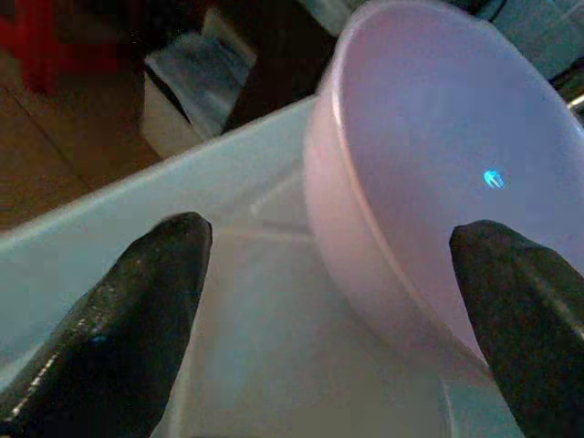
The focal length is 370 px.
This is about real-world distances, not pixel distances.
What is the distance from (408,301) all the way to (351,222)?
24mm

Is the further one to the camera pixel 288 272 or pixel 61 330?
pixel 288 272

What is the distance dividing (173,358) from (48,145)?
975mm

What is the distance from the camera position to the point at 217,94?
828 millimetres

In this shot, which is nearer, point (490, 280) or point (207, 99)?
point (490, 280)

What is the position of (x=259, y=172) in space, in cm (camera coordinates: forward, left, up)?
(15.7, 1.4, 1.7)

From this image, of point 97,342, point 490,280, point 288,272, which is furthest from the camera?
point 288,272

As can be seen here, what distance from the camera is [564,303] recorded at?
2.41 inches

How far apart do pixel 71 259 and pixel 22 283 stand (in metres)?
0.012

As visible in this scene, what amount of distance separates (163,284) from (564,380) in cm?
7.1

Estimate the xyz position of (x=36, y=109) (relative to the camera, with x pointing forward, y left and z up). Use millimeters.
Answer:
(888, 614, 251)

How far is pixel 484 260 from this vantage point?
0.083m

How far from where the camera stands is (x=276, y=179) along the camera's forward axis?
6.29 inches

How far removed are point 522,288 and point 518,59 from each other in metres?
0.155

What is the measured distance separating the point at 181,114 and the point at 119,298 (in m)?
0.818

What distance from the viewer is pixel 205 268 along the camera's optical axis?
0.317 ft

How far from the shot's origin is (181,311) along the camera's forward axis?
0.077 metres

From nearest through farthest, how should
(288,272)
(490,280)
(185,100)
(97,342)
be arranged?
(97,342) → (490,280) → (288,272) → (185,100)

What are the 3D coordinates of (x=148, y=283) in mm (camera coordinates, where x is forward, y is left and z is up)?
(65, 25, -12)

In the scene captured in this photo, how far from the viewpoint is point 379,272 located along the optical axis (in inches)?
3.64

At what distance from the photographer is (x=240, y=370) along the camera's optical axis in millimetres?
111

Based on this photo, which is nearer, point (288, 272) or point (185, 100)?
point (288, 272)

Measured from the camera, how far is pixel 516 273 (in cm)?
7.2
